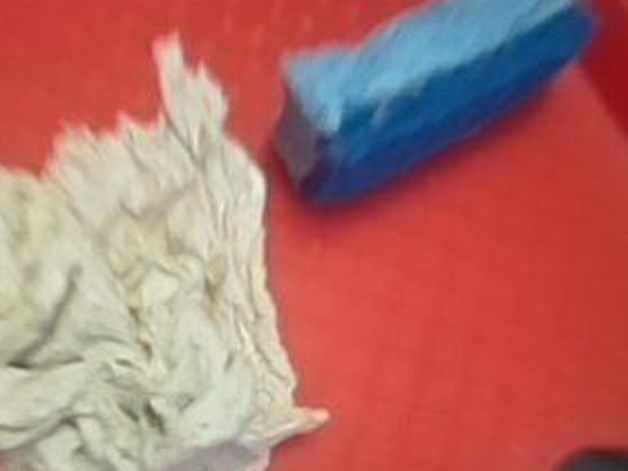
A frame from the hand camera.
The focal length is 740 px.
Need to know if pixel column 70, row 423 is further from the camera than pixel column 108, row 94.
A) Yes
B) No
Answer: B
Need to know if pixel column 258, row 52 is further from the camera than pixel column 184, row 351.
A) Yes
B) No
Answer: A
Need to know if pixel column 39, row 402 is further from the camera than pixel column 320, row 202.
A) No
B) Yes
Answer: A
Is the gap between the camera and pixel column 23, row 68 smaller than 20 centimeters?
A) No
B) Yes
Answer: B
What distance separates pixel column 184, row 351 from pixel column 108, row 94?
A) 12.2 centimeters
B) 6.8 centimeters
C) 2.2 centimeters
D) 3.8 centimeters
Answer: B
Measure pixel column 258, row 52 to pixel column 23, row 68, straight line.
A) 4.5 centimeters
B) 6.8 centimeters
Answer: A
